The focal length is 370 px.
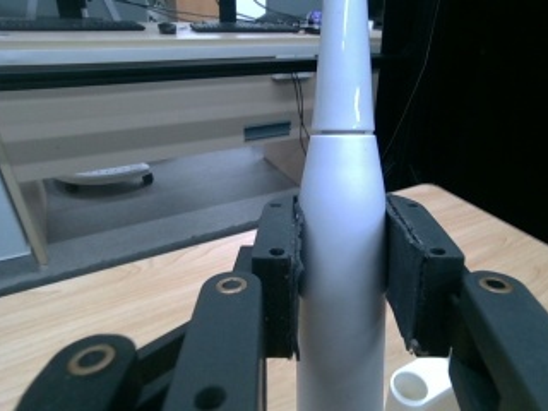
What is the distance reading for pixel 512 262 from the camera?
0.449m

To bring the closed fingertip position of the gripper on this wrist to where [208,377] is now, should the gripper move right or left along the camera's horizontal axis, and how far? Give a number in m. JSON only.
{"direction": "left", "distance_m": 0.027}

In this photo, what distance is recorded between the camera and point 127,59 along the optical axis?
3.661ft

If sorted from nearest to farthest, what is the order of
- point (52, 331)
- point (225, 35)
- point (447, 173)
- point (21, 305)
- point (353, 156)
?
1. point (353, 156)
2. point (52, 331)
3. point (21, 305)
4. point (225, 35)
5. point (447, 173)

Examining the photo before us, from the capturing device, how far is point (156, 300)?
401 millimetres

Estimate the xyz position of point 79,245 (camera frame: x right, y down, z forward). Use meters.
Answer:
(-0.726, 0.151, 1.449)

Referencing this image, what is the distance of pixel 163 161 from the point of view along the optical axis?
211.3cm

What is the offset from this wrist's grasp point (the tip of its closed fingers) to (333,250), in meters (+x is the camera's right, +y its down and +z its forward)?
(-0.004, 0.003, -0.025)

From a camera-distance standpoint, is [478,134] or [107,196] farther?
[107,196]

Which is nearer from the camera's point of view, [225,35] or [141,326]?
[141,326]

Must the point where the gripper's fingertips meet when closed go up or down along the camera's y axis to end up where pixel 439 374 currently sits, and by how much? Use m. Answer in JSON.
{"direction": "down", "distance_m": 0.090}

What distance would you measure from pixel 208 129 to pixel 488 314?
1415 millimetres

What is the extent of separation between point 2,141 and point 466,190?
156.5 centimetres

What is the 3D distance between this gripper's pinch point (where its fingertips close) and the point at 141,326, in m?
0.316

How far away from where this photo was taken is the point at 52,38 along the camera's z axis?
1135mm

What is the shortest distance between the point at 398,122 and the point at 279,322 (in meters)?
1.427

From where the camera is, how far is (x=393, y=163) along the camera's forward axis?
1.445m

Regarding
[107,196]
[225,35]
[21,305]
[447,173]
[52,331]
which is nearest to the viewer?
[52,331]

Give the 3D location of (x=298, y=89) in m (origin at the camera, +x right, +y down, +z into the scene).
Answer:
(0.102, -0.461, 1.479)

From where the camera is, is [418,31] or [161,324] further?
[418,31]

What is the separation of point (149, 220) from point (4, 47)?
0.789 m

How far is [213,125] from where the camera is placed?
1.414m

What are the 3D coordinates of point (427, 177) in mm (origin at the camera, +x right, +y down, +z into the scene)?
(633, -117, 1487)

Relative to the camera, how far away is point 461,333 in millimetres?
68

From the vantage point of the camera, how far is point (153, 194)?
179.3cm

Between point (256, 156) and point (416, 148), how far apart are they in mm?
1046

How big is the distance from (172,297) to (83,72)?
76.8cm
